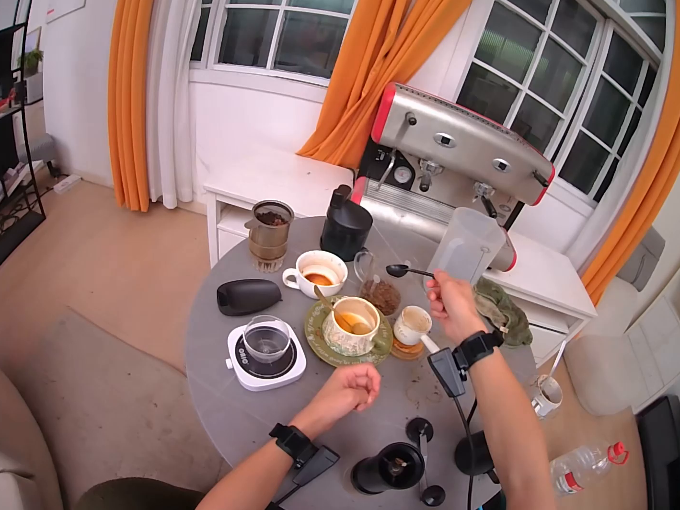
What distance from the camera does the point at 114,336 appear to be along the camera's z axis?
97.6 cm

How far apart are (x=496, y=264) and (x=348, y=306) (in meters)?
0.749

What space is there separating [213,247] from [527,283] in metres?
1.362

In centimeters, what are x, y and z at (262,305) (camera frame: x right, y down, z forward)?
(-14.5, 9.3, 53.4)

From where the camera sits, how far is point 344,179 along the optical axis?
1262 mm

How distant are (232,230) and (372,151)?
643 millimetres

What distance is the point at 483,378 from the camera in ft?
1.043

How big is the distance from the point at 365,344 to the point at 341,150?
3.465ft

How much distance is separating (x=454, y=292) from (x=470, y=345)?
0.083 metres

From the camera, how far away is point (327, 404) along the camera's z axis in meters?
0.342

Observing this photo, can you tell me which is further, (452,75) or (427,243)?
(452,75)

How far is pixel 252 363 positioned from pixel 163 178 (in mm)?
1544

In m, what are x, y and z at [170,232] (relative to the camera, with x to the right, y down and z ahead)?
(-1.028, -0.139, 1.579)

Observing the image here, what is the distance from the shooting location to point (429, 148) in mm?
829

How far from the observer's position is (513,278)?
1.058 metres

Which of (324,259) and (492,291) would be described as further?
(492,291)

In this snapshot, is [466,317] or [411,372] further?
[411,372]

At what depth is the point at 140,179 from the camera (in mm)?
1368

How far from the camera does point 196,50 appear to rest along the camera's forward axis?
3.833 ft

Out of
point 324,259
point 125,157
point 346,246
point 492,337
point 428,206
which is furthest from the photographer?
point 125,157

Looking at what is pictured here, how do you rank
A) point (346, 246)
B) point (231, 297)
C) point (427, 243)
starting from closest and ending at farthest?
point (231, 297)
point (346, 246)
point (427, 243)

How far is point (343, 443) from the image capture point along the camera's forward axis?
0.395 metres

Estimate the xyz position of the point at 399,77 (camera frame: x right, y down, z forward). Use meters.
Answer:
(0.252, -0.752, 1.071)
